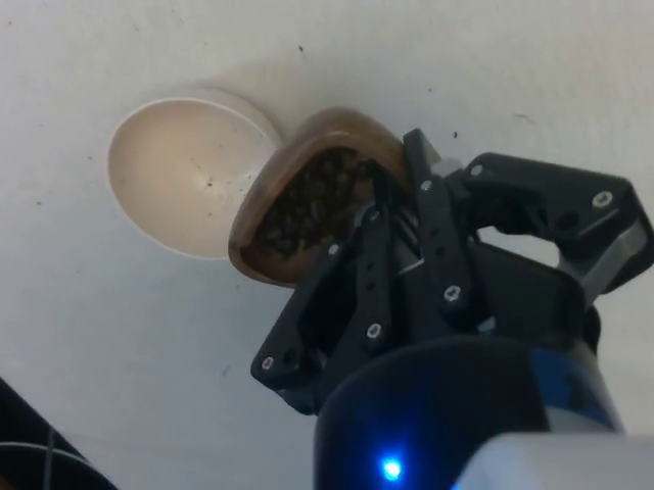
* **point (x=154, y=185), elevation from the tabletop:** 2.7 cm
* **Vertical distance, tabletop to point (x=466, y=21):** 0.0 cm
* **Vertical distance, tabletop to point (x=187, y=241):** 4.6 cm
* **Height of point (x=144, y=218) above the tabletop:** 5.0 cm
